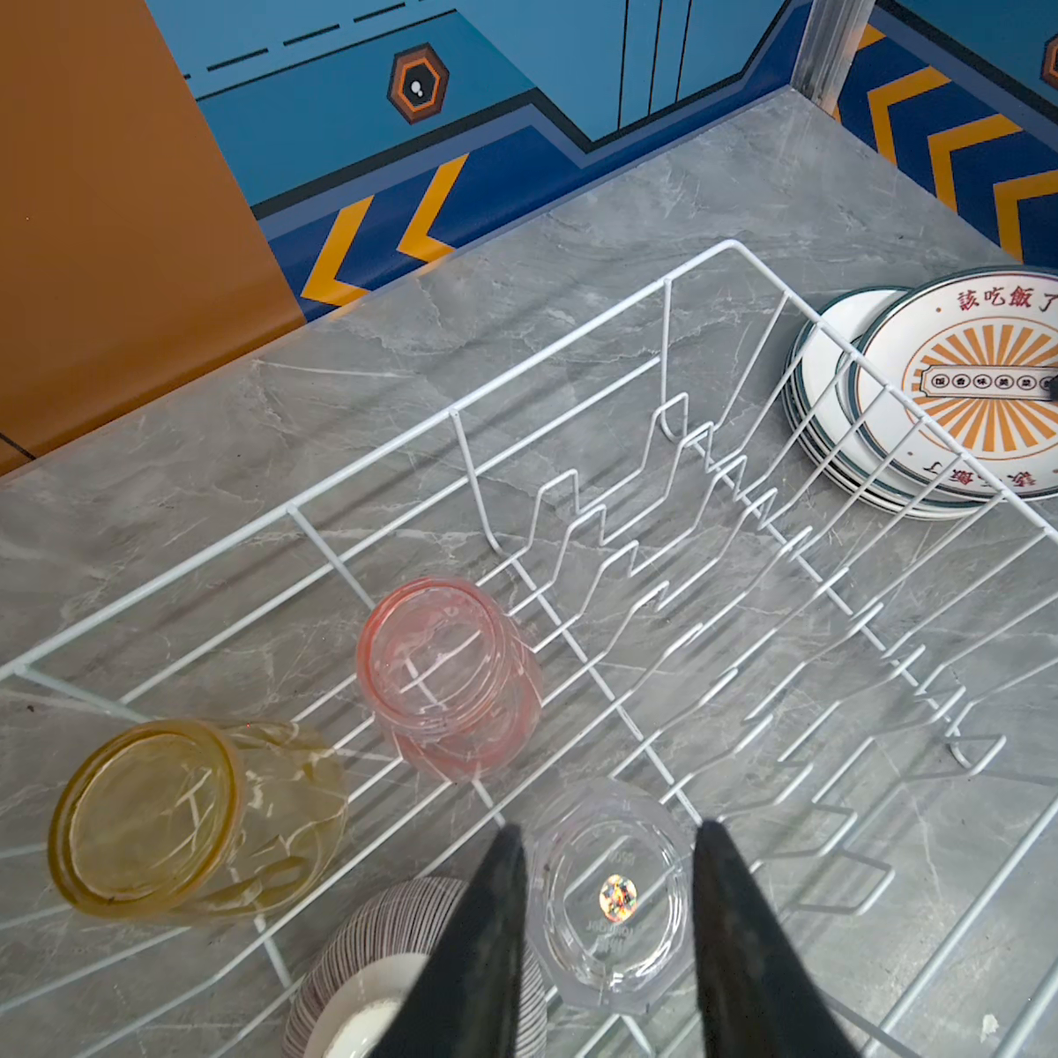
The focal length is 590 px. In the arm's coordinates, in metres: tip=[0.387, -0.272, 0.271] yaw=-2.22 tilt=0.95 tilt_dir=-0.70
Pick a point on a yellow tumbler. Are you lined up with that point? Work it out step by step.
Yellow tumbler: at (153, 825)
Where the gripper would land, going straight down: (578, 858)
Offset right in the image ≈ -0.154 m
Offset up in the image ≈ 0.011 m
Image right, in the arm's axes = (cos(yaw), sin(yaw)) = (cos(-2.22), sin(-2.22)) = (-0.605, -0.797)
Image up, in the arm's axes = (-sin(yaw), cos(yaw)) = (0.797, -0.605)
Move = offset right * image right + offset up * image up = -0.154 * (-0.605, -0.797) + 0.011 * (0.797, -0.605) = (0.102, 0.116) m
New position = tip + move = (0.387, -0.272) + (0.102, 0.116) = (0.489, -0.156) m
Length of the move = sqrt(0.102^2 + 0.116^2) = 0.154 m
Lined up (within 0.02 m)? 0.154 >= 0.02, so no
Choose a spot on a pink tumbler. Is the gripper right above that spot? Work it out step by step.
Pink tumbler: at (446, 677)
Where the gripper would land, going straight down: (578, 858)
Offset right in the image ≈ -0.055 m
Offset up in the image ≈ 0.062 m
Image right, in the arm's axes = (cos(yaw), sin(yaw)) = (cos(-2.22), sin(-2.22)) = (-0.605, -0.797)
Image up, in the arm's axes = (-sin(yaw), cos(yaw)) = (0.797, -0.605)
Move = offset right * image right + offset up * image up = -0.055 * (-0.605, -0.797) + 0.062 * (0.797, -0.605) = (0.083, 0.006) m
New position = tip + move = (0.387, -0.272) + (0.083, 0.006) = (0.470, -0.266) m
Length of the move = sqrt(0.083^2 + 0.006^2) = 0.083 m
Lined up (within 0.02 m)? 0.083 >= 0.02, so no
